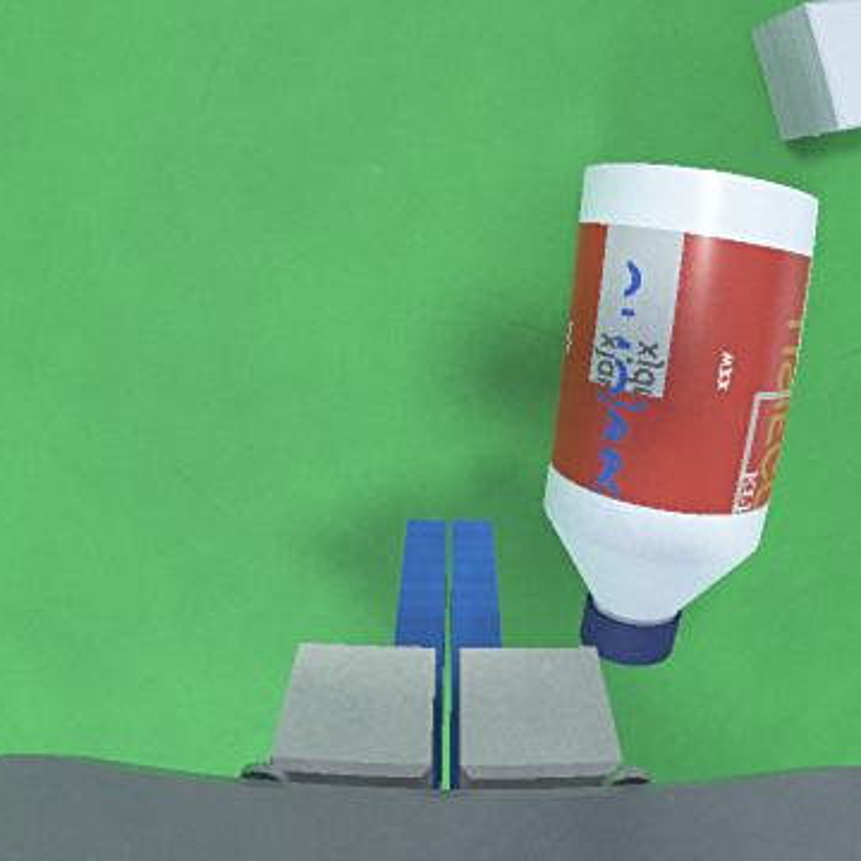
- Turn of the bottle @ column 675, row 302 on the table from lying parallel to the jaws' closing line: 85°
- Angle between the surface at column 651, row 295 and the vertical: 52°
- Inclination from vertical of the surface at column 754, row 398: 73°
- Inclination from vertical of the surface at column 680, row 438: 74°
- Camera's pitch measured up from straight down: 15°
